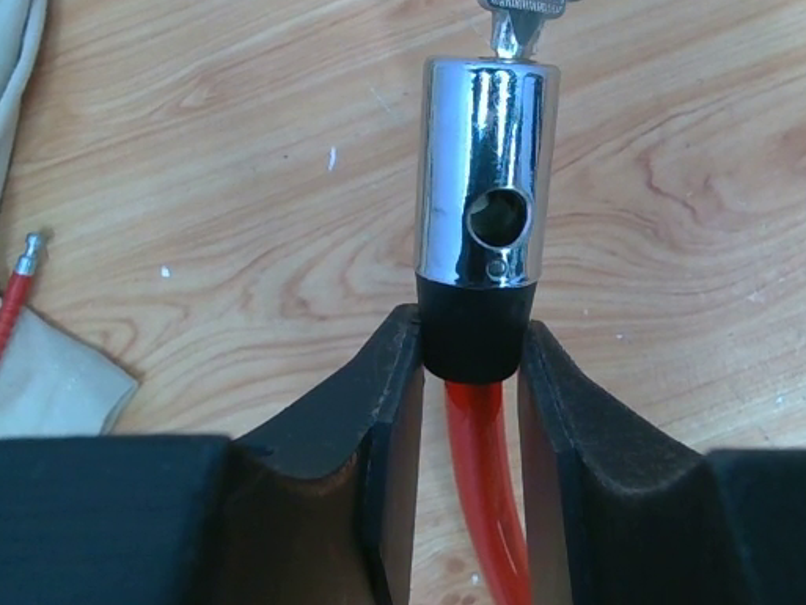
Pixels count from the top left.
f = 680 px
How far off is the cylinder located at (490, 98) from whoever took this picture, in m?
0.118 metres.
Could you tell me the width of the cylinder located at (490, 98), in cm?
2.3 centimetres.
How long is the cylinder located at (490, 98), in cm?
5.9 centimetres.
